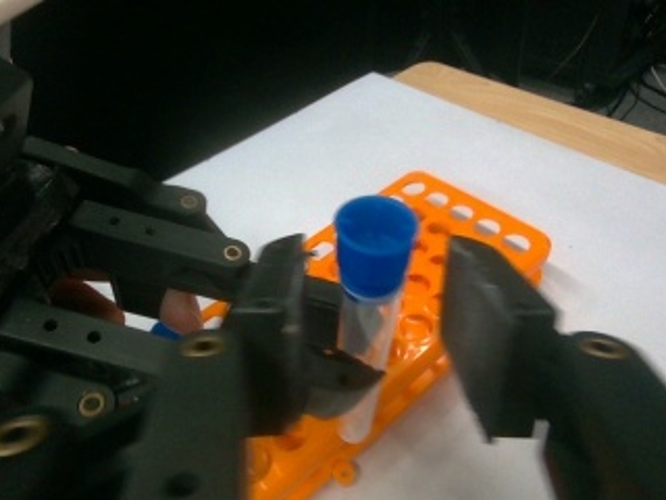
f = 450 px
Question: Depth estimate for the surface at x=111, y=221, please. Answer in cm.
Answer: Close to 12.8 centimetres.

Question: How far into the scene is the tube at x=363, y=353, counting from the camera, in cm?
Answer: I'd say 11.6 centimetres.

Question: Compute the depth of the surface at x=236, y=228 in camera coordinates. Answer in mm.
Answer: I'd estimate 421 millimetres.

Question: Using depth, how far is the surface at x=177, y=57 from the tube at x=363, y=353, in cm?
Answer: 86.4 centimetres or so.

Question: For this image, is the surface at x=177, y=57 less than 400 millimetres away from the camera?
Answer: no

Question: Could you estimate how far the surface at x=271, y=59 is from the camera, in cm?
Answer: It's 105.3 centimetres away.

